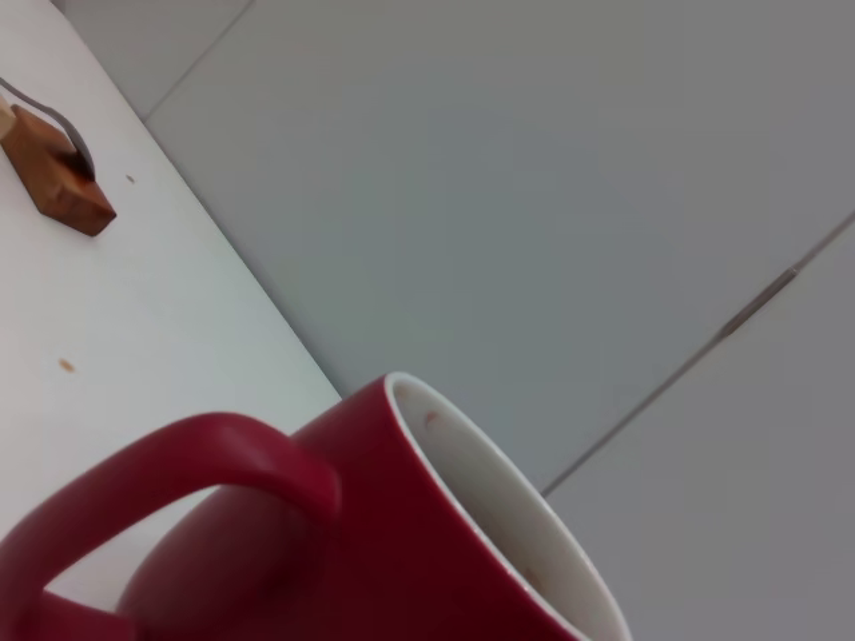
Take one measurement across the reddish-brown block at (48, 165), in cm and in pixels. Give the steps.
True size ≈ 6.1 cm
Edges: (12, 109), (92, 235)
Size in pixels = √((92 - 12)² + (235 - 109)²) = 149 px
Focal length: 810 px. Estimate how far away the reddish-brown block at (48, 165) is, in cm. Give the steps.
Distance from the camera = focal length · true size / size in pixels = 810 · 6.1 / 149 = 33.2 cm
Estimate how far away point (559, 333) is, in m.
0.432
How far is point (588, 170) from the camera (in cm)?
44.1
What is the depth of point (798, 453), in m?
0.376
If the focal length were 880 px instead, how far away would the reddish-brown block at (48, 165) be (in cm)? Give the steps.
Distance from the camera = focal length · true size / size in pixels = 880 · 6.1 / 149 = 36.0 cm
